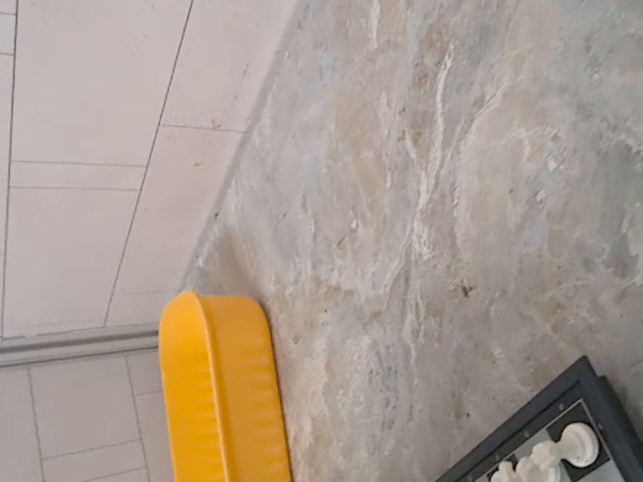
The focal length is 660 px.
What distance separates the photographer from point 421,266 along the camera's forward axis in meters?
0.42

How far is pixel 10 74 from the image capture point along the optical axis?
0.59 metres

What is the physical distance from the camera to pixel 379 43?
0.46 meters

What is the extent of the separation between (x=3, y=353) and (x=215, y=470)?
14.30 inches

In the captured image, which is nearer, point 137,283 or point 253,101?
point 253,101

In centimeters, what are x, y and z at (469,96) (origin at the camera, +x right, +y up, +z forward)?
(8.7, 7.6, 37.8)

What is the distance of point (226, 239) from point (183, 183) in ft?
0.25

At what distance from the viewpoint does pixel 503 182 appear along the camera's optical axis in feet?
1.17

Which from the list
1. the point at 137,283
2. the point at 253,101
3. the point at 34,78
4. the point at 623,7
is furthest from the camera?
the point at 137,283

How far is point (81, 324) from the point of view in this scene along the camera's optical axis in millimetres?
947

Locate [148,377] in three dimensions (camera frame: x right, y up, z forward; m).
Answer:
(-0.241, -0.188, 0.982)

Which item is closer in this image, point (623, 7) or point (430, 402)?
point (623, 7)

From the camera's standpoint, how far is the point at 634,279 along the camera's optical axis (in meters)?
0.28

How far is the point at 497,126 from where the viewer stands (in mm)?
360

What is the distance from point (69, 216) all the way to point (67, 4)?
0.26m

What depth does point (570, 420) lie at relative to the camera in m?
0.29

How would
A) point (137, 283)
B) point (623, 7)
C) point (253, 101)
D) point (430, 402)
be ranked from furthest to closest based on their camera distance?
point (137, 283) > point (253, 101) > point (430, 402) > point (623, 7)

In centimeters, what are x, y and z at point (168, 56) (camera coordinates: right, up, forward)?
(-12.9, 14.6, 61.4)

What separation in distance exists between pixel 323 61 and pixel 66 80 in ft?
0.75

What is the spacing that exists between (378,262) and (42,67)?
1.066ft

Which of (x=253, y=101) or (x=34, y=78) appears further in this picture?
(x=253, y=101)

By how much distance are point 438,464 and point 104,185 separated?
471 millimetres

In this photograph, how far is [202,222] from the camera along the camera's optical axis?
2.725 ft
